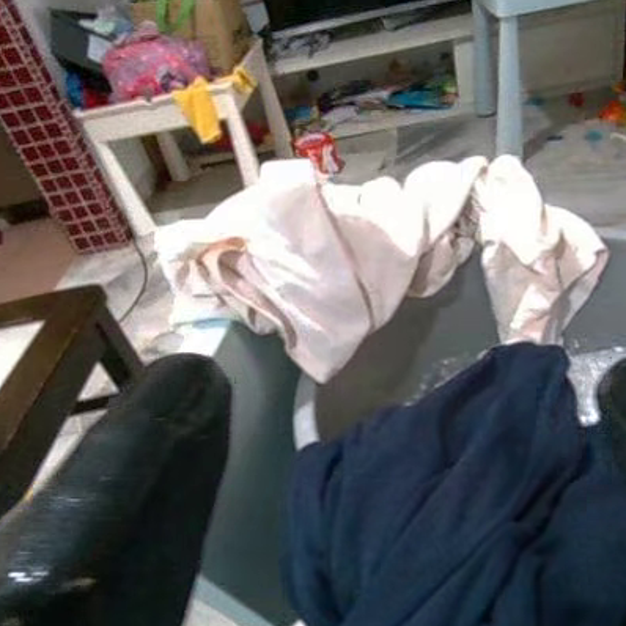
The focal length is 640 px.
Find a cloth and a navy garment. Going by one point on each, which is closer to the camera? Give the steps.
Cloth: at (307, 257), depth ≈ 40.9 cm
Navy garment: at (474, 563), depth ≈ 27.7 cm
Compare the depths: 27.7 < 40.9
Answer: navy garment
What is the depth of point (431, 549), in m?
0.286
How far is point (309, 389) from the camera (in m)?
0.419
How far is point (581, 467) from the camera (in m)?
0.311
